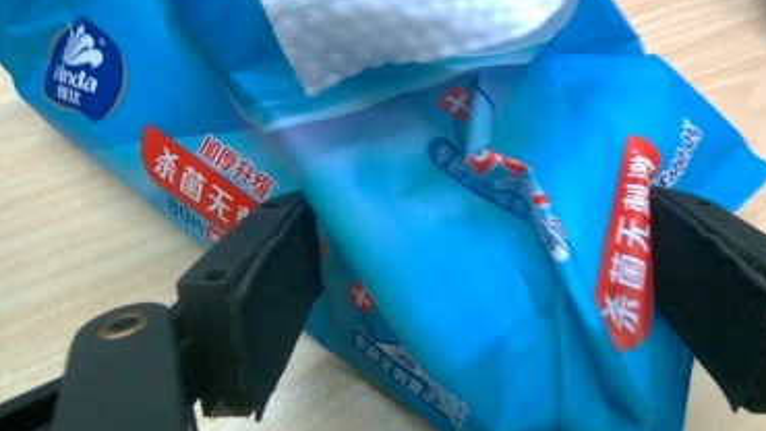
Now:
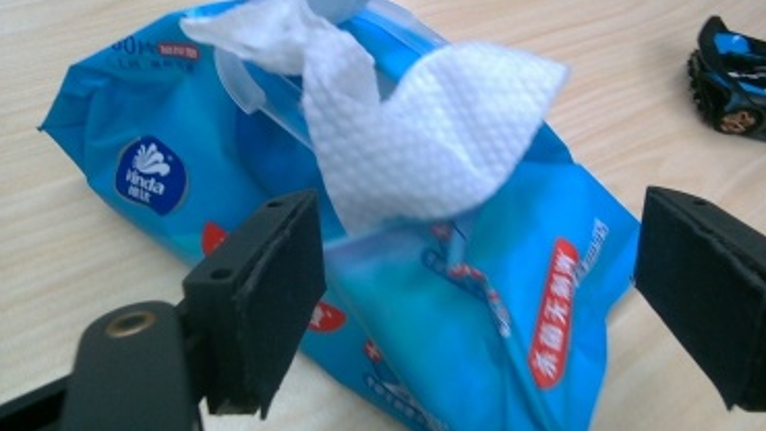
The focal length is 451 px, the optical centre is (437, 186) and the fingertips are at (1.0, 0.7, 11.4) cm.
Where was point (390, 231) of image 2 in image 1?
[378, 106]
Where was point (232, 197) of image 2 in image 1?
[178, 88]
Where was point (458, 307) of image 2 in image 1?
[485, 227]
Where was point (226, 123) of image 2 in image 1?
out of view
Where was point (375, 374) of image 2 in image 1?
[366, 330]
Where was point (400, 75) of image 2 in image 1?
out of view
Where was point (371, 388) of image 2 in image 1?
[362, 351]
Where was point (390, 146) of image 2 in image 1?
out of view
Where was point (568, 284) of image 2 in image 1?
[648, 198]
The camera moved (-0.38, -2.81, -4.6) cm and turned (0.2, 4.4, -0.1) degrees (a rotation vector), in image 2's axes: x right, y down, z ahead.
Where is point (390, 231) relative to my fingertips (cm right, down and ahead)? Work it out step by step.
In image 1: (378, 106)
Lens distortion: small
Corrected for the turn = (378, 106) rotated by (-0.2, -4.4, 0.1) degrees = (343, 106)
Shift in y = 106 - 231 = -125 px
Pixels from centre = 106 - 186 = -80 px
Depth = (focal length * move down - pixels from centre * move ahead) / shift = (451 * (-2.81) - (-80) * (-4.6)) / (-125) = (-1267.31 - 368) / (-125) = -1635.31 / (-125) = 13.1 cm
Right of the camera = (x - centre x) * depth / focal length = (390 - 437) * 13.1 / 451 = -1.4 cm
Down from the camera = (y - centre y) * depth / focal length = (231 - 186) * 13.1 / 451 = 1.3 cm
Offset = (right, down, depth) - fingertips = (-1.4, 1.3, 13.1) - (1.0, 0.7, 11.4) = (-2.4, 0.6, 1.7) cm
Would the fingertips close on that exact spot? no
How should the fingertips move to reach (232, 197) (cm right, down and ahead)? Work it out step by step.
In image 1: (178, 88)
Lens distortion: small
Corrected for the turn = (178, 88) rotated by (-0.2, -4.4, 0.1) degrees = (130, 84)
Shift in y = 84 - 197 = -113 px
Pixels from centre = 84 - 186 = -102 px
Depth = (focal length * move down - pixels from centre * move ahead) / shift = (451 * (-2.81) - (-102) * (-4.6)) / (-113) = (-1267.31 - 469.2) / (-113) = -1736.51 / (-113) = 15.4 cm
Right of the camera = (x - centre x) * depth / focal length = (232 - 437) * 15.4 / 451 = -7.0 cm
Down from the camera = (y - centre y) * depth / focal length = (197 - 186) * 15.4 / 451 = 0.4 cm
Offset = (right, down, depth) - fingertips = (-7.0, 0.4, 15.4) - (1.0, 0.7, 11.4) = (-8.0, -0.3, 4.0) cm
Would the fingertips close on that exact spot? no
